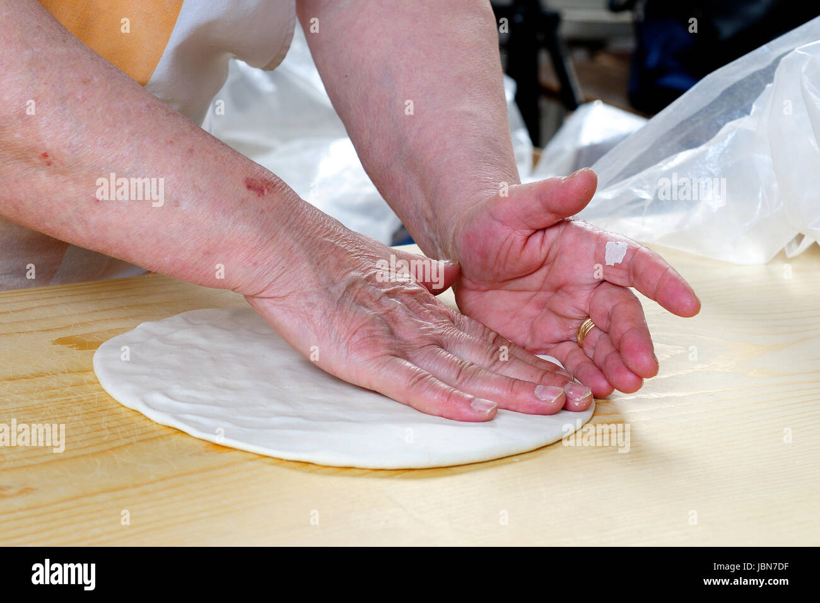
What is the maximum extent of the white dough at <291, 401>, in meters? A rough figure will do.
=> 0.26 meters
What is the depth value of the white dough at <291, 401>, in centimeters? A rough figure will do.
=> 66 centimeters
